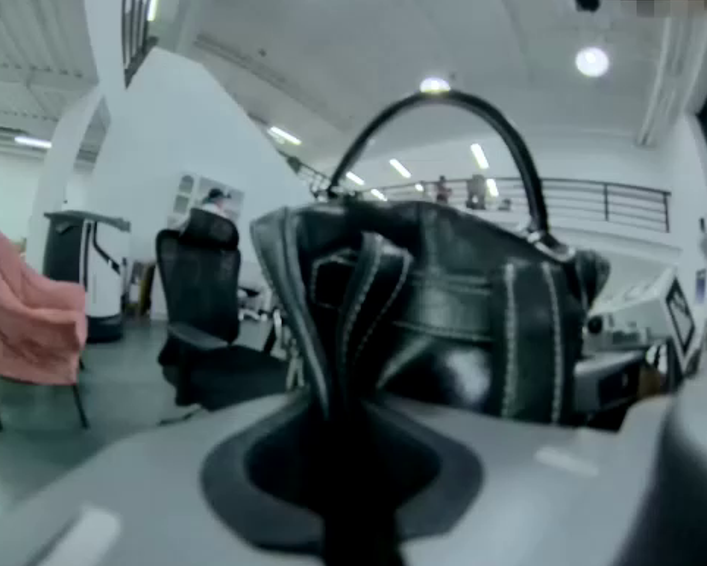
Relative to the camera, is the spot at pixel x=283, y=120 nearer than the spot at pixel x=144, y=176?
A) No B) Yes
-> A) No
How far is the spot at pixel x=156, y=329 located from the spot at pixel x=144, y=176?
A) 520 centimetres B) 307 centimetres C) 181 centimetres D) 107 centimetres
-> C) 181 centimetres
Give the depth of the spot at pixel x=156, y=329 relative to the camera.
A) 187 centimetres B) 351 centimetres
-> A) 187 centimetres
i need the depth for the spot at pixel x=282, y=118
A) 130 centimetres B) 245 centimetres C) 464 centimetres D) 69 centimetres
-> C) 464 centimetres
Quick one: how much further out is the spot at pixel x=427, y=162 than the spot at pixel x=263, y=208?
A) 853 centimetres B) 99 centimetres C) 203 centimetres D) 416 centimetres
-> C) 203 centimetres
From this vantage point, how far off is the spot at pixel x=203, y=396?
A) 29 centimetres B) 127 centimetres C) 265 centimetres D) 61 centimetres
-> D) 61 centimetres
